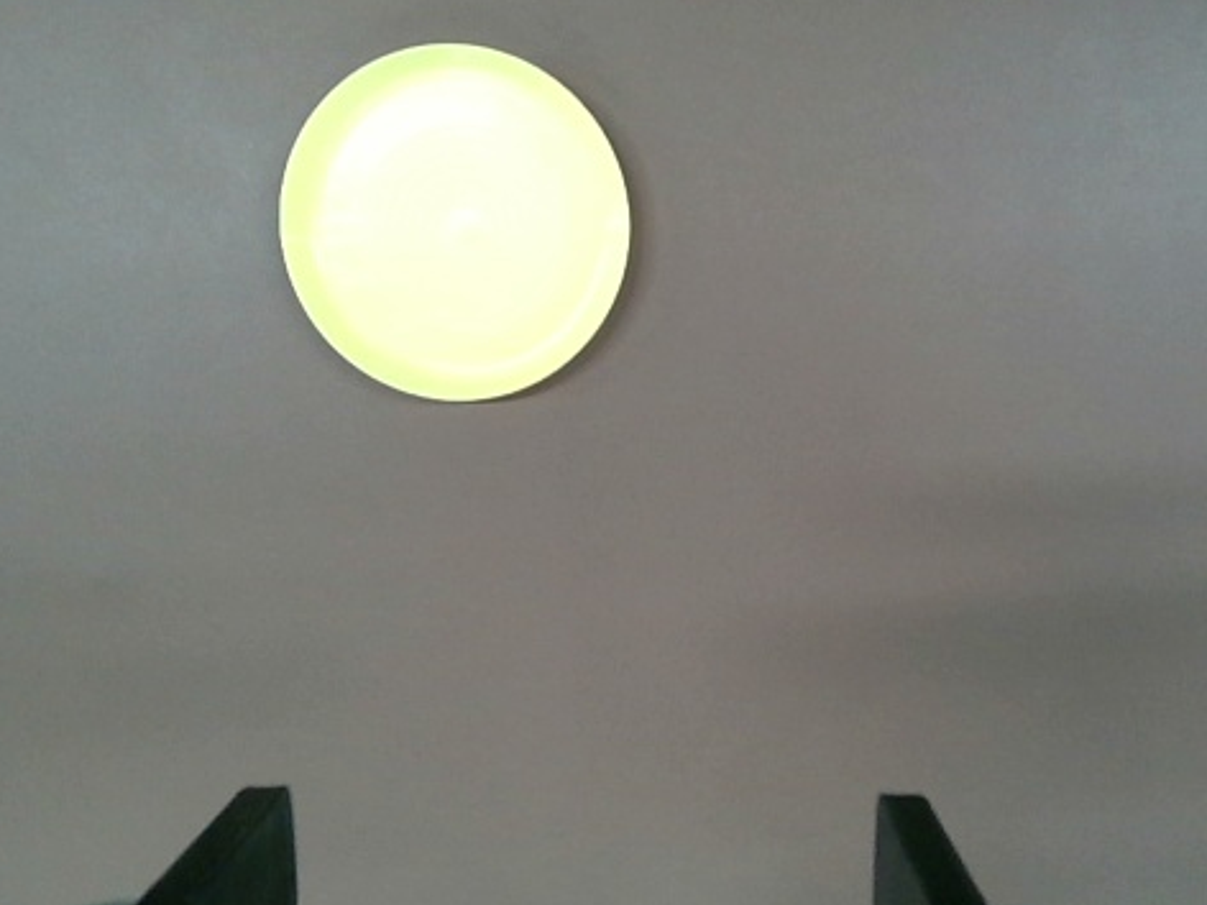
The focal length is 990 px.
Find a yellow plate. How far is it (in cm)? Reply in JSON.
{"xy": [451, 221], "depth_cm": 52.9}
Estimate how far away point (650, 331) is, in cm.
54.6
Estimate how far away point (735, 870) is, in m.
0.601
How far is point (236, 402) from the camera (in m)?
0.552
